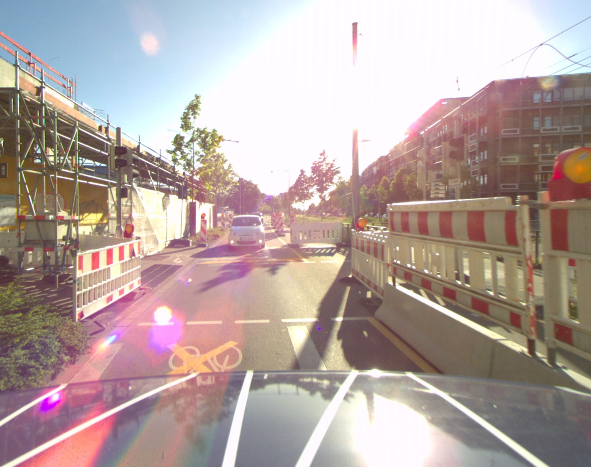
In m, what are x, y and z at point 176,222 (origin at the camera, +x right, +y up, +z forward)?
(-5.81, 0.51, 14.13)

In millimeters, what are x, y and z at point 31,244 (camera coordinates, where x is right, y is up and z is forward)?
(-5146, -237, 5336)

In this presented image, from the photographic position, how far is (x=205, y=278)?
312 inches

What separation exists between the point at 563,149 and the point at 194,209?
187 ft

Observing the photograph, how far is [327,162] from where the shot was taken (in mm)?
23342

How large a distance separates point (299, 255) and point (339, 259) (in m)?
1.69

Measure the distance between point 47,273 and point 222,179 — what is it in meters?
19.3

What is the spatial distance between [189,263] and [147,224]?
2162 millimetres

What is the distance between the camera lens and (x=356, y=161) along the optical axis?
547 inches

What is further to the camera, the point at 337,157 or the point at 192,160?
the point at 337,157

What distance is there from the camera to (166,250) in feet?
42.8

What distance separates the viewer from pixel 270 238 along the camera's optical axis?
1909cm

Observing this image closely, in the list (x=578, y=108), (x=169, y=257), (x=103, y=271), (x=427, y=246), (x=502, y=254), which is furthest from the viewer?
(x=578, y=108)

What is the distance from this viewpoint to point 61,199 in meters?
9.56

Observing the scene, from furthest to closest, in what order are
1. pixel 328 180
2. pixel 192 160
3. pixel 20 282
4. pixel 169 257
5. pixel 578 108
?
1. pixel 578 108
2. pixel 328 180
3. pixel 192 160
4. pixel 169 257
5. pixel 20 282

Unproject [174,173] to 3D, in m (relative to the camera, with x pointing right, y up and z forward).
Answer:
(-6.89, 3.38, 16.40)

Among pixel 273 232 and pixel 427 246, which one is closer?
pixel 427 246

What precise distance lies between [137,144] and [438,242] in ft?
37.5

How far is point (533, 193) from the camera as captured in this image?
51.6 m

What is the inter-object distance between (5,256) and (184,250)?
24.5ft

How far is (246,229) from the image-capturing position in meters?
13.5

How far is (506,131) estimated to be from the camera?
167ft

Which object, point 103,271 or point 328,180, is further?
point 328,180
